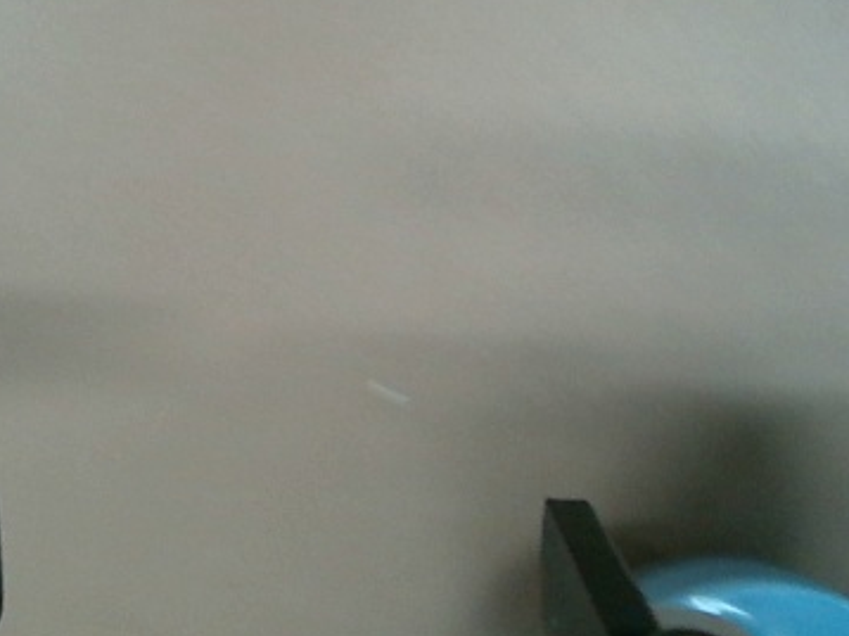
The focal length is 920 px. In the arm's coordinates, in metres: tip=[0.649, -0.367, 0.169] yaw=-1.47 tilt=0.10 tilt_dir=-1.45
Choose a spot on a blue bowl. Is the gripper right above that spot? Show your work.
Blue bowl: pixel (771, 625)
Spot straight below the gripper: (254, 342)
Gap right in the picture ≈ 0.177 m
Gap up in the picture ≈ -0.101 m
Picture right, in the arm's axes = (cos(yaw), sin(yaw)) = (cos(-1.47), sin(-1.47)) = (0.101, -0.995)
Picture up, in the arm's axes = (-sin(yaw), cos(yaw)) = (0.995, 0.101)
Move = gap right × picture right + gap up × picture up = 0.177 × (0.101, -0.995) + (-0.101) × (0.995, 0.101) = (-0.083, -0.186) m
Goal = tip + move = (0.649, -0.367) + (-0.083, -0.186) = (0.566, -0.553) m
Distance to move = √((-0.083)² + (-0.186)²) = 0.204 m
Lined up (within 0.02 m)? 0.204 ≥ 0.02, so no
